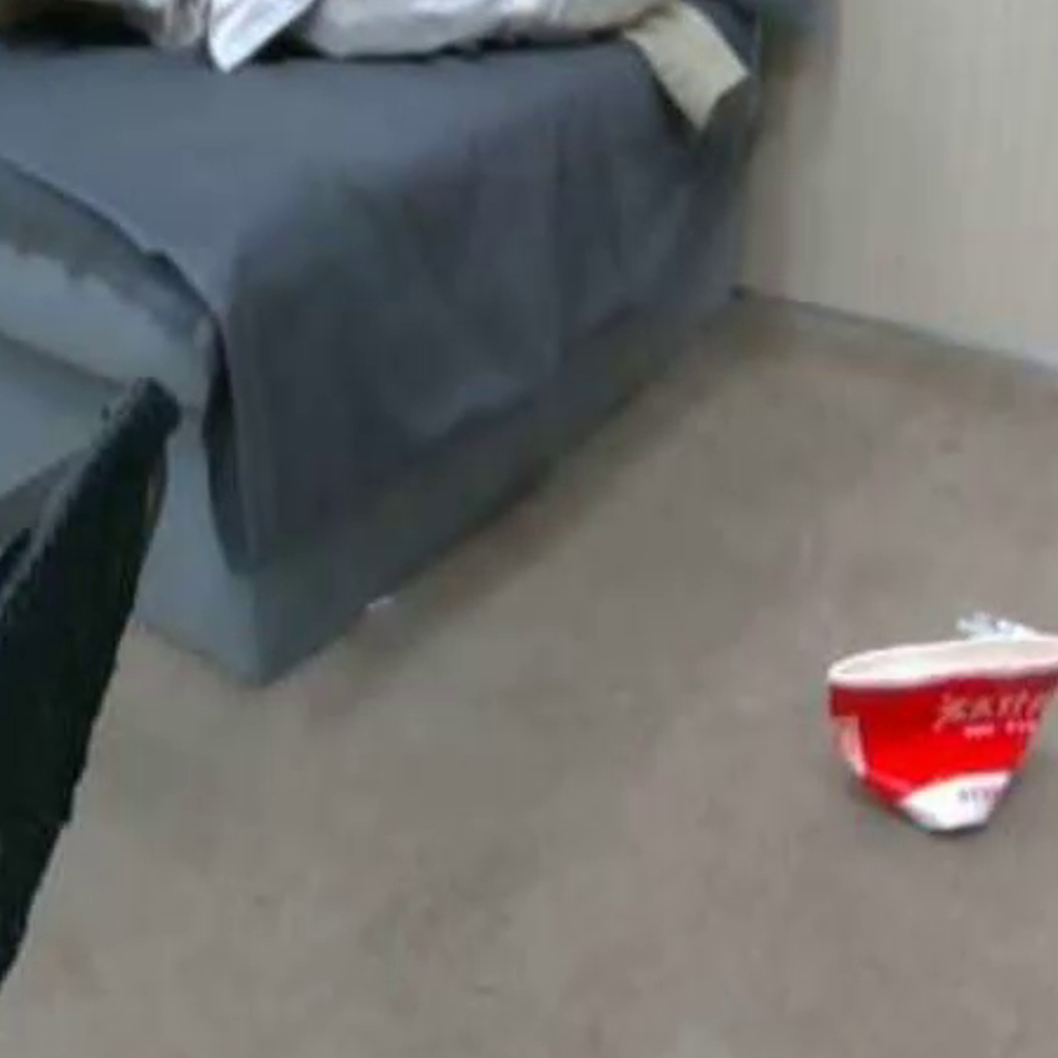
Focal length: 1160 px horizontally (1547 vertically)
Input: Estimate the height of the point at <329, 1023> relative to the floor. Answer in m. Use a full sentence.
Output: The point at <329, 1023> is 0.000 meters above the floor.
